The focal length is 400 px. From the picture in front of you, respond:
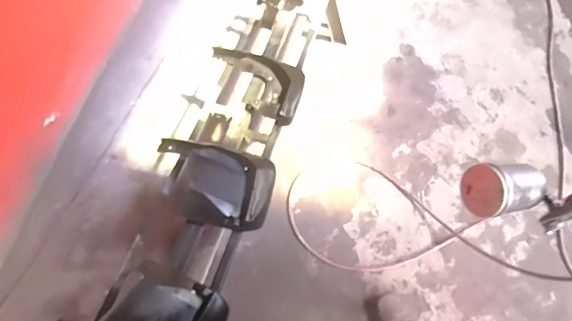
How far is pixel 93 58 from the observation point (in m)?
1.657

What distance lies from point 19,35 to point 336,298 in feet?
4.677

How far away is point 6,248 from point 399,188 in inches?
54.83

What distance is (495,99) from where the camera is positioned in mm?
1659

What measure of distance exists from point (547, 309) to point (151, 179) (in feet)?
4.717

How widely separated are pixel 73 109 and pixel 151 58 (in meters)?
0.402

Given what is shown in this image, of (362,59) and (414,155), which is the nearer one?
(414,155)

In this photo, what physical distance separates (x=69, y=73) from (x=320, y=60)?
1.012 m

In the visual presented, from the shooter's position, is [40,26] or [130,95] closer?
[40,26]

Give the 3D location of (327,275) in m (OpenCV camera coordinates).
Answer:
(0.139, 0.389, 1.356)

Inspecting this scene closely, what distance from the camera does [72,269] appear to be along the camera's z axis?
4.321 ft

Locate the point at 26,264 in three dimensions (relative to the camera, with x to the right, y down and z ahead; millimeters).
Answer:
(-848, 340, 1313)

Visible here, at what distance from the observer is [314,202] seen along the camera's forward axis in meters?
1.488

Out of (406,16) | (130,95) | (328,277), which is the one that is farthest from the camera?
(406,16)

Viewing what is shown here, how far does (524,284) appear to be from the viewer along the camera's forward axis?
1.315 metres

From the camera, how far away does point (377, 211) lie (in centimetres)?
145.3

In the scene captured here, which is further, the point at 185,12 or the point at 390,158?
the point at 185,12

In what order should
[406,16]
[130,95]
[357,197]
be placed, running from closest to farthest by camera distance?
[357,197] < [130,95] < [406,16]

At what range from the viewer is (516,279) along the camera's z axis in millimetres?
1310

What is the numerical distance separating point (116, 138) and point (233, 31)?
2.298ft

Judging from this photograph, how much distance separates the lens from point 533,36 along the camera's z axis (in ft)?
5.951

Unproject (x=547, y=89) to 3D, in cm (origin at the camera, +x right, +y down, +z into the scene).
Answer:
(109.0, -29.5, 167.3)

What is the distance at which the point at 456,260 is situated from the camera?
135.7cm
